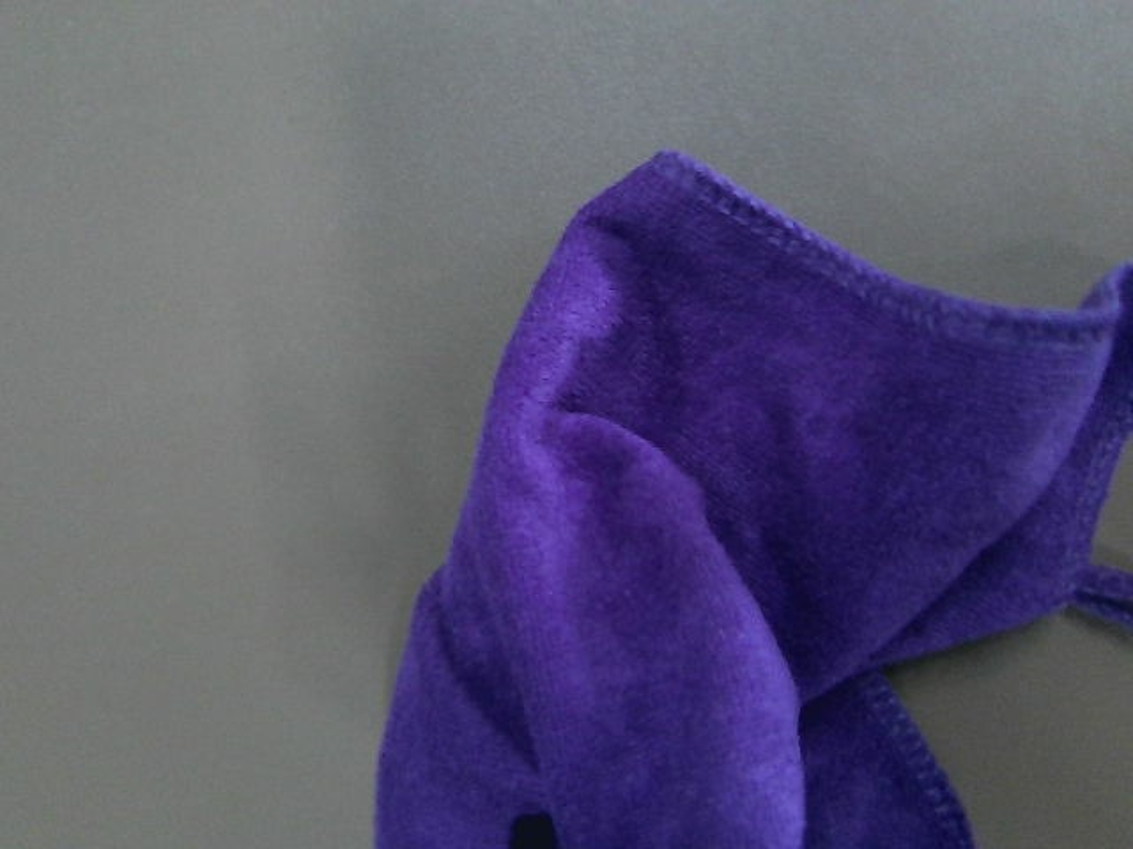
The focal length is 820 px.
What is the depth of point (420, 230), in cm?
18.7
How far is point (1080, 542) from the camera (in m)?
0.16
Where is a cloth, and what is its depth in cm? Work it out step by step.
Pixel: (781, 469)
Edges: (469, 484), (1026, 622)
Apparent size = √((1026 − 469)² + (622 − 484)²) = 574 px
True size ≈ 11.6 cm
Depth = focal length × true size ÷ apparent size = 820 × 11.6 ÷ 574 = 16.6 cm
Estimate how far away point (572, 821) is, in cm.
13.7
